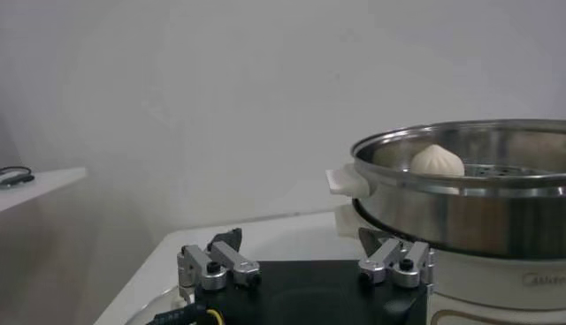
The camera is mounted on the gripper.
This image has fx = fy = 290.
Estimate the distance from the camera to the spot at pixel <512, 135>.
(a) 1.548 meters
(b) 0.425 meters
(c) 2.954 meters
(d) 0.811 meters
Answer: (b) 0.425 meters
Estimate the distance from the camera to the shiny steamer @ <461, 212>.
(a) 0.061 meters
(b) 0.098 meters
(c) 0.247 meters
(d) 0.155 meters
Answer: (c) 0.247 meters
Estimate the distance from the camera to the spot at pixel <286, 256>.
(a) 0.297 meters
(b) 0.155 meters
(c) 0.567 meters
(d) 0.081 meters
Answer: (c) 0.567 meters
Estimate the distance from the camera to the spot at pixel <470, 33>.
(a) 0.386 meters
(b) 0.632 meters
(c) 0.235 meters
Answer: (b) 0.632 meters
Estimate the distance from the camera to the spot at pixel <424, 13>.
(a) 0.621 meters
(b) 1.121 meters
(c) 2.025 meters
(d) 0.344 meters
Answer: (a) 0.621 meters
